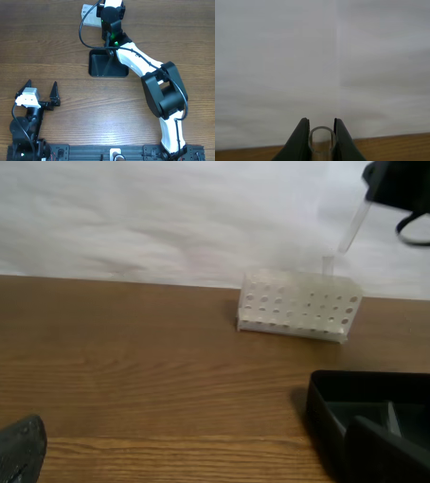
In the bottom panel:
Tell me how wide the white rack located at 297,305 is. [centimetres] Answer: 10.3 centimetres or so.
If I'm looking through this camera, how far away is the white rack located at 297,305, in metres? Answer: I'd estimate 0.484 metres.
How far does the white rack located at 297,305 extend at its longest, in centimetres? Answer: My estimate is 18.7 centimetres.
